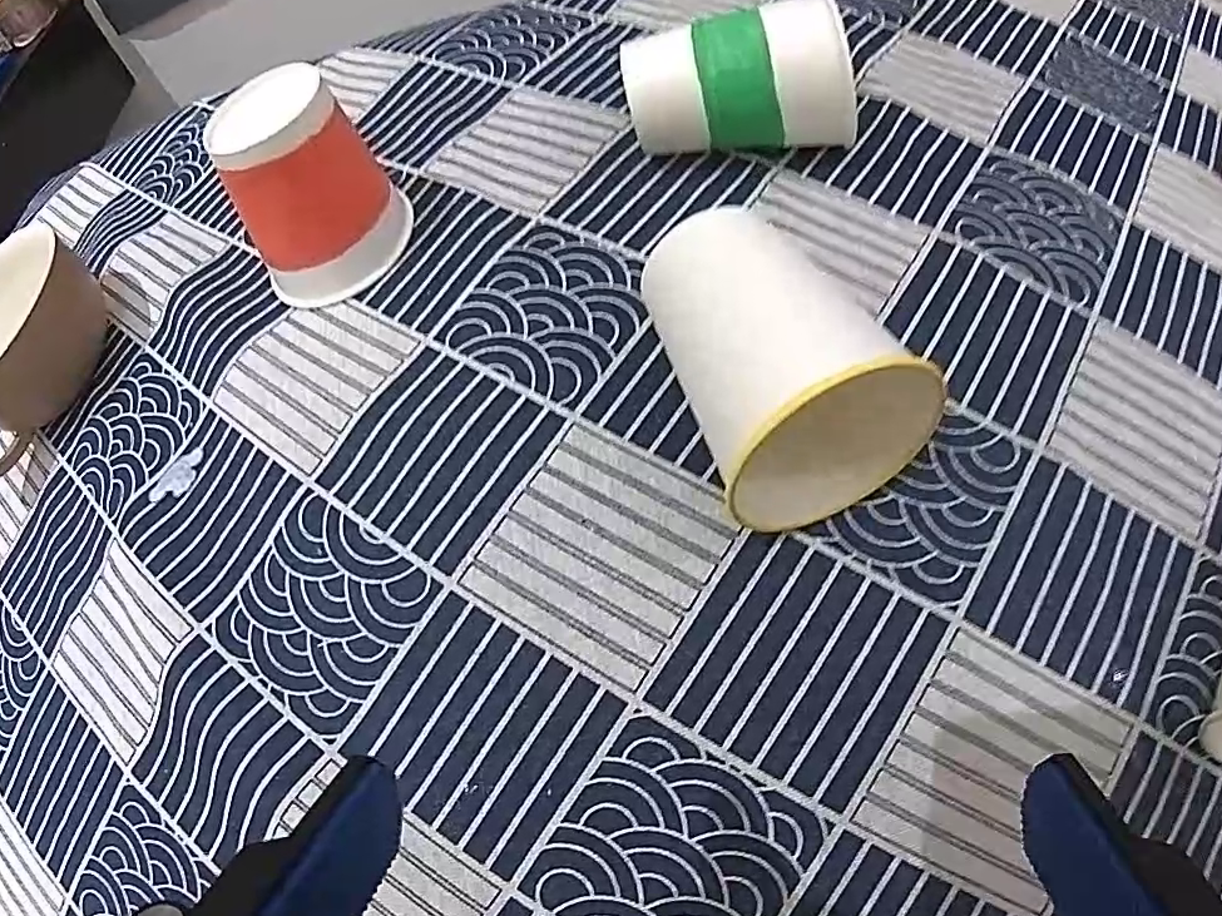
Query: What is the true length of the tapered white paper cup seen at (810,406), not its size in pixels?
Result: Around 11 centimeters, longest side.
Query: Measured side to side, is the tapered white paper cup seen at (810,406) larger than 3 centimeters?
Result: yes
